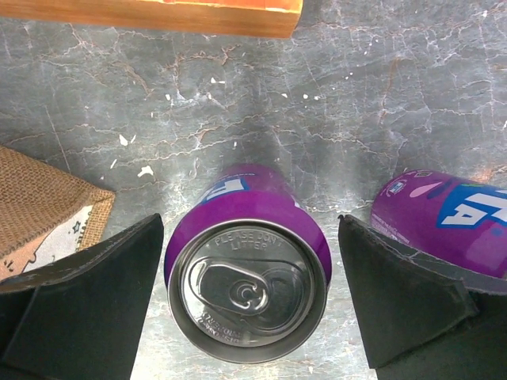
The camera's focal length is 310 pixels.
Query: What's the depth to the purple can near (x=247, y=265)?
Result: 101 mm
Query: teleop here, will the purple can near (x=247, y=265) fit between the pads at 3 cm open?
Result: no
